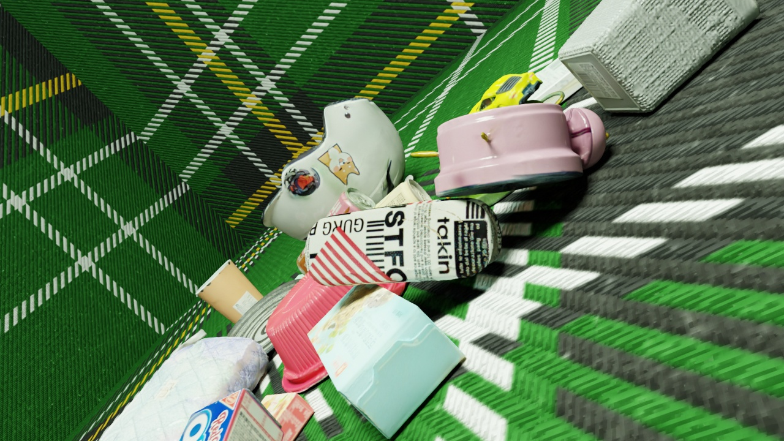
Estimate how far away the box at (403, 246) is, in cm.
47.5
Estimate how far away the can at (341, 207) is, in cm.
84.4
